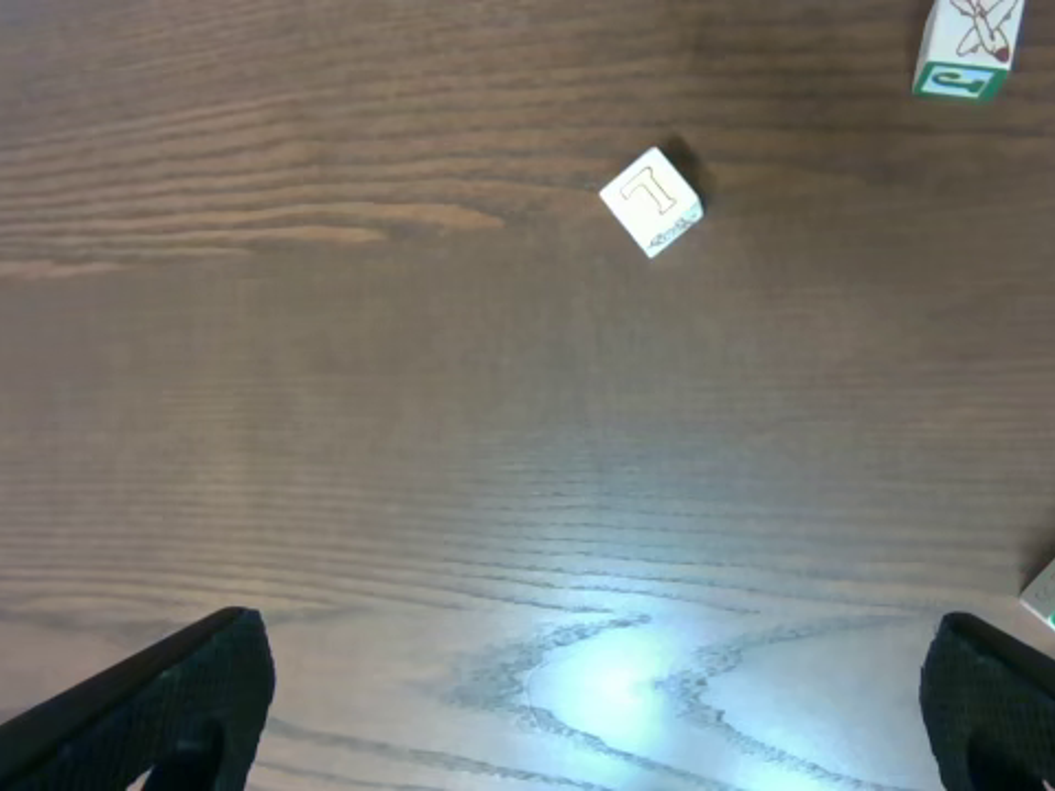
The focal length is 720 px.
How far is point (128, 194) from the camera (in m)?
0.379
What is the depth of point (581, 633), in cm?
32.4
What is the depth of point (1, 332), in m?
0.397
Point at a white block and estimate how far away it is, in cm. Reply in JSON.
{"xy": [972, 58], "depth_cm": 26.2}
